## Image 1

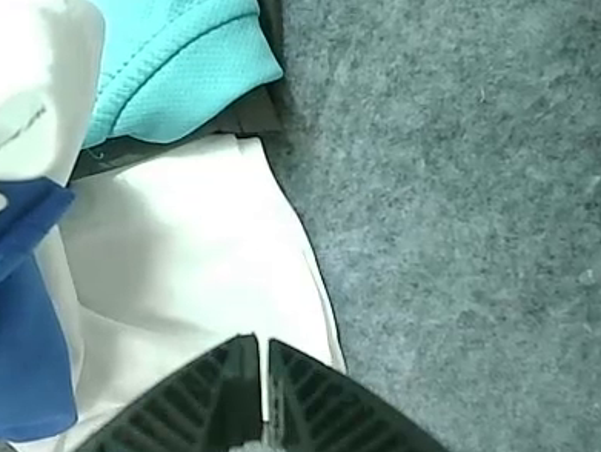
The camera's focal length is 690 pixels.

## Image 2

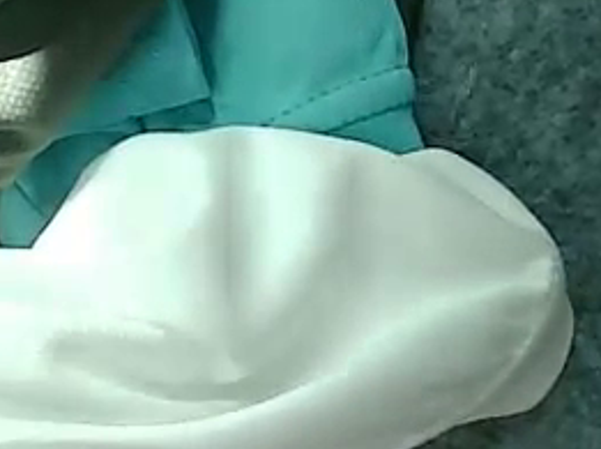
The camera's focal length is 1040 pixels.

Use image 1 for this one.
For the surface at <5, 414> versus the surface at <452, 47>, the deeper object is the surface at <452, 47>.
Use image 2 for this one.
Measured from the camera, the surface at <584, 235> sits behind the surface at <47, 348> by 79mm.
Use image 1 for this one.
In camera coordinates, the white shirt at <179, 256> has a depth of 231mm.
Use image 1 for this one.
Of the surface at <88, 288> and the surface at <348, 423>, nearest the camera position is the surface at <348, 423>.
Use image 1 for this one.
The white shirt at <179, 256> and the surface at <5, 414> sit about 75mm from each other.
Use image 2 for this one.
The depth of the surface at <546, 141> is 258mm.
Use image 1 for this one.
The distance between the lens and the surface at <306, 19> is 229mm.
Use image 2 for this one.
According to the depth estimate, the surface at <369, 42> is 231mm from the camera.
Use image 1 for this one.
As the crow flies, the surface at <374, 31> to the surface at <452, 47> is 26mm.
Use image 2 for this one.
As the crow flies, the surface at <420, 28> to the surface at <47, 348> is 128mm.
